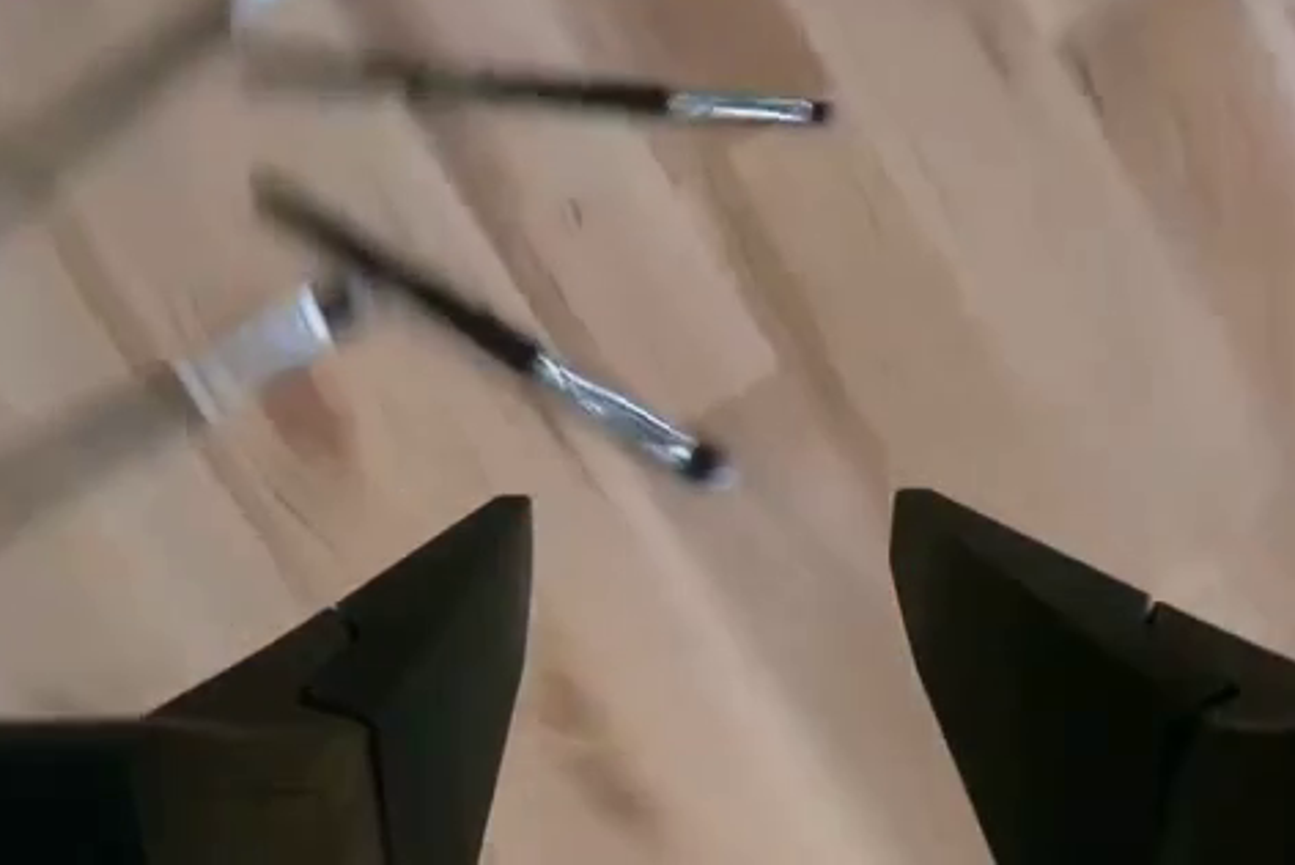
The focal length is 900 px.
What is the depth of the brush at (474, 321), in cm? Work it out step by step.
True size: about 13.9 cm
Endpoints: (253, 184), (728, 480)
Size in the image = sqrt((728 - 253)^2 + (480 - 184)^2) = 560 px
Depth = focal length * true size / size in the image = 900 * 13.9 / 560 = 22.3 cm
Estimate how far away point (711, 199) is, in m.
0.210
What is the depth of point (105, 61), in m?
0.222
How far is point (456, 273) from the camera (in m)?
0.219
